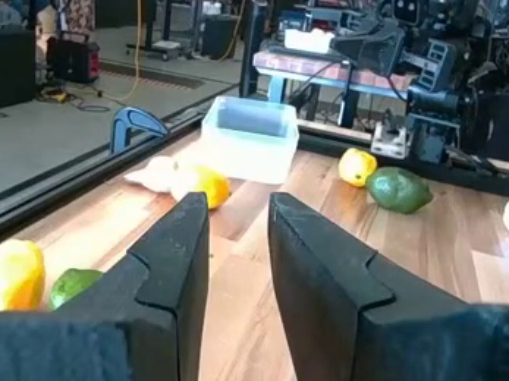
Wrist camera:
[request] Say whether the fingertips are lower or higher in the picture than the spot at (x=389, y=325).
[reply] Higher.
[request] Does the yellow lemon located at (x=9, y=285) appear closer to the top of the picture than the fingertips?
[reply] No.
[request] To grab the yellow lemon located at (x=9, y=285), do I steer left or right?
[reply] Left.
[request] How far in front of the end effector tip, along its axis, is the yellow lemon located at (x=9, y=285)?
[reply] Around 167 millimetres.
